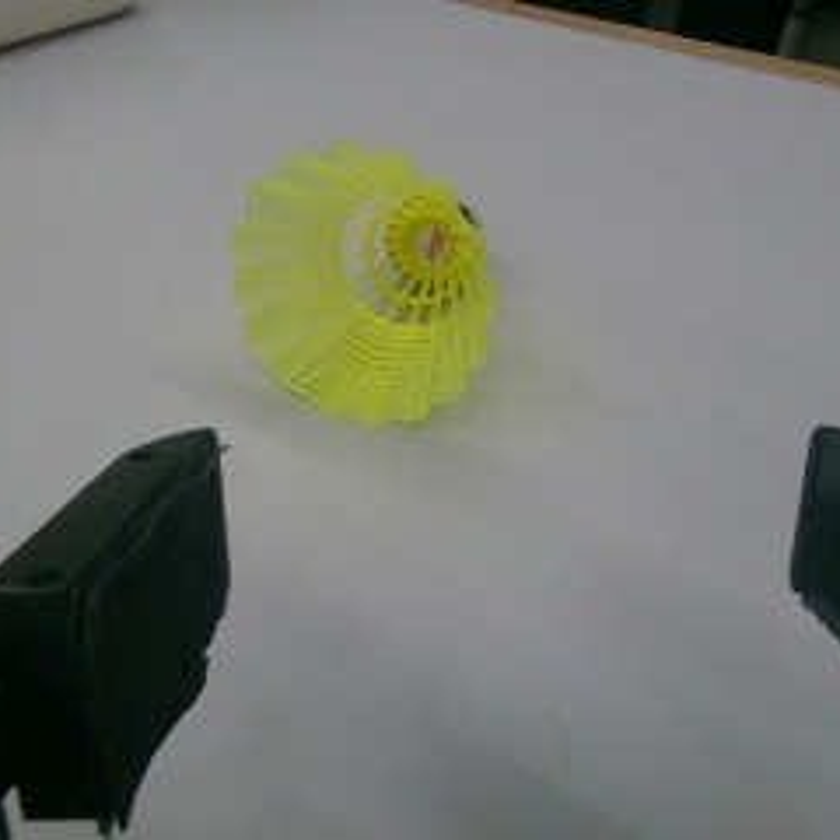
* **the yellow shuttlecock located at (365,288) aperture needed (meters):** 0.063
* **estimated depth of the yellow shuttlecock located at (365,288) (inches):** 8.4
